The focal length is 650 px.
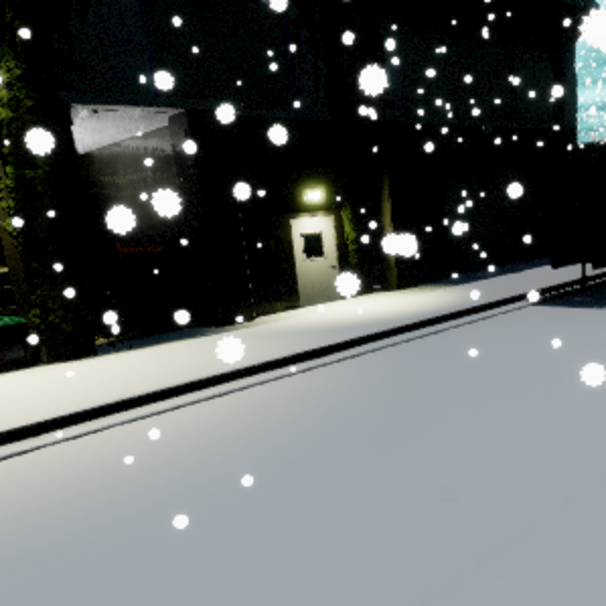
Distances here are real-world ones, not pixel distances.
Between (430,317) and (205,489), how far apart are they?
27.7ft

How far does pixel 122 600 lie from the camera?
483cm

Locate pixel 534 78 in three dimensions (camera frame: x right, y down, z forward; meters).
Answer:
(8.78, -8.33, 24.30)

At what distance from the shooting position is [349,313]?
1619cm

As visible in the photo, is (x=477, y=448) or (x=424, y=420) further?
(x=424, y=420)

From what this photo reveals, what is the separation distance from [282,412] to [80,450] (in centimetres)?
263

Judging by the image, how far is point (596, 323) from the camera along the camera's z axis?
12721mm

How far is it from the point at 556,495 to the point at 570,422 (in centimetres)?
201

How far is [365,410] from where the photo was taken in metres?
8.78

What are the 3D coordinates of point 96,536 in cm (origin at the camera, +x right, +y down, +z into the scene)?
(-183, 214, 602)

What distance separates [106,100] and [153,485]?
9.71m

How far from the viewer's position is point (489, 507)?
5.38 meters

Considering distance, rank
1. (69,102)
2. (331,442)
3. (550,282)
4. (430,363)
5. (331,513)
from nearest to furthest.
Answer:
(331,513) → (331,442) → (430,363) → (69,102) → (550,282)

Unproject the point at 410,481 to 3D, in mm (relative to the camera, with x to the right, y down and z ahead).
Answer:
(1084, 1782, 6194)

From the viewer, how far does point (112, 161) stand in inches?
798

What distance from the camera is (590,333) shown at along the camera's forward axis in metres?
11.8

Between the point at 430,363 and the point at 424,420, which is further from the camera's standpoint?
the point at 430,363

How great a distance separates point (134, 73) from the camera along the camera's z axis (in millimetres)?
15265

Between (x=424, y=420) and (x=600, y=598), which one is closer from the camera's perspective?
(x=600, y=598)

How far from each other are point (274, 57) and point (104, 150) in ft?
20.1

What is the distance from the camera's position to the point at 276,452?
7.57 metres

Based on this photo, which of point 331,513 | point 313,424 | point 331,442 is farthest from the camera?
point 313,424

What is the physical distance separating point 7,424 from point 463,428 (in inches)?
241
